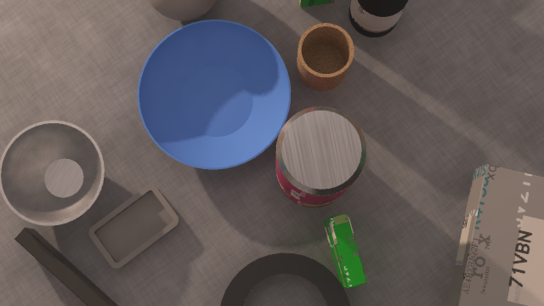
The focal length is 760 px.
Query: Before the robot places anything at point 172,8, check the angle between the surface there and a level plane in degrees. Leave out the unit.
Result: 65
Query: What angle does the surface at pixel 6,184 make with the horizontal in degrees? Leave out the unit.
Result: 74
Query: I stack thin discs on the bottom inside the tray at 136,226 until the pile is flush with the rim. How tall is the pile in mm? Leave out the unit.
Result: 8
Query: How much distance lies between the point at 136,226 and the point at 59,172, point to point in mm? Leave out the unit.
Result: 85
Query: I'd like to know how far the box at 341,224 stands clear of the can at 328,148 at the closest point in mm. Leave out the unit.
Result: 13
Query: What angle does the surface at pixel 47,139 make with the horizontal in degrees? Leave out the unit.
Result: 55
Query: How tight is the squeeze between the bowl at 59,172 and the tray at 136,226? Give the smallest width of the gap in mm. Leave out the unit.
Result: 17
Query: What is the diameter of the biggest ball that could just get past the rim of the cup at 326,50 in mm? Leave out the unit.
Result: 41
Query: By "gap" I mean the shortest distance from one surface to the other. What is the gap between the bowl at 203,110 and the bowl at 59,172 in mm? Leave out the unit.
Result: 42
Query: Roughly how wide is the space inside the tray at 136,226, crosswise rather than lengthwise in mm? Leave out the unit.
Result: 34
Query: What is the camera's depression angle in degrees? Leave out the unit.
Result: 81
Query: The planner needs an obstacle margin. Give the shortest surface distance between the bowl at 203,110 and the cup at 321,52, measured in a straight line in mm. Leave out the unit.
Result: 11
